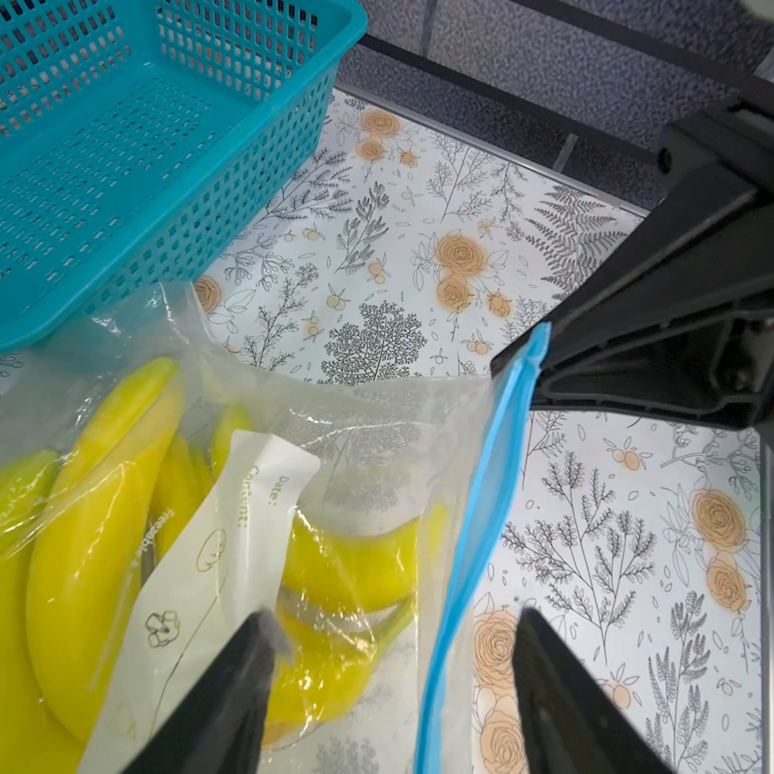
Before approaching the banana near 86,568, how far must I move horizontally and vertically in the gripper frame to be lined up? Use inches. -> It's 4.6 inches left and 1.9 inches down in the gripper's frame.
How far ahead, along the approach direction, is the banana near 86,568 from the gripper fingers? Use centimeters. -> 5.7 centimeters ahead.
